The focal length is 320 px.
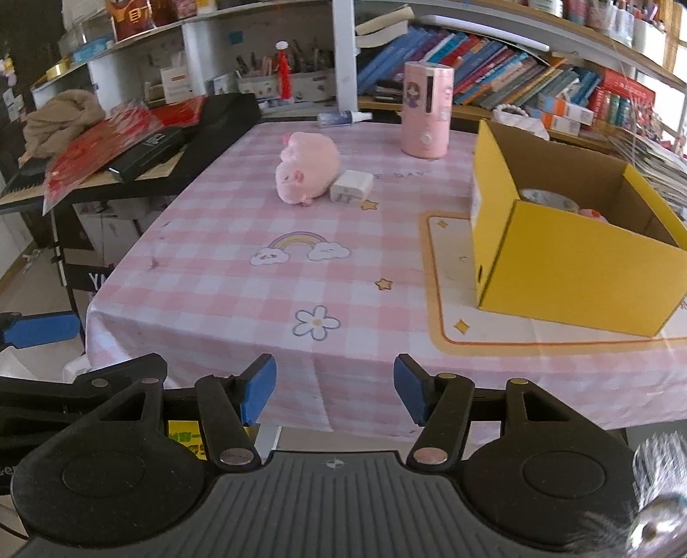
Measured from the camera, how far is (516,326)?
0.895 ft

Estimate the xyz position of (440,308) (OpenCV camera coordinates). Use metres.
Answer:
(0.088, 0.027, 0.292)

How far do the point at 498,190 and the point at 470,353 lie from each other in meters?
0.142

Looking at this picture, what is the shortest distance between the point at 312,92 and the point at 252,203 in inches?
21.07

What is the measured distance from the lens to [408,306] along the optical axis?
295 millimetres

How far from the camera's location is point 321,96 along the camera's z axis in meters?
0.792

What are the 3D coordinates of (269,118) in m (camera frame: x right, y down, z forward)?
(-0.179, -0.397, 0.737)

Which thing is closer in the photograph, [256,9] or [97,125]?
[256,9]

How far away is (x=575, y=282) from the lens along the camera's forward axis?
0.768ft

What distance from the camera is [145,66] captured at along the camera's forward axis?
0.851m

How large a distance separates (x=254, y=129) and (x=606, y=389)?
0.776 meters

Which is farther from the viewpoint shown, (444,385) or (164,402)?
(444,385)

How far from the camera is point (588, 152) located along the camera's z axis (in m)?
0.326

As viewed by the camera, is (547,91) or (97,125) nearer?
(547,91)

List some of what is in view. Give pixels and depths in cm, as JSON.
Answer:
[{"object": "small white box", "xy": [351, 187], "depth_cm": 39.9}, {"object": "pink plush pig", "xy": [306, 168], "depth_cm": 38.9}, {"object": "small bottle", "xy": [344, 117], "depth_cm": 64.1}, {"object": "tape roll", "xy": [549, 200], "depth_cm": 37.2}, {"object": "stand", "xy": [137, 157], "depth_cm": 49.4}, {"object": "open yellow cardboard box", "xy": [565, 245], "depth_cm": 21.5}]

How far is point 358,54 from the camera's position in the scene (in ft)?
2.087

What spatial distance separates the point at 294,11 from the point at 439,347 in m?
0.983

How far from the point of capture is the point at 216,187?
47.3 centimetres
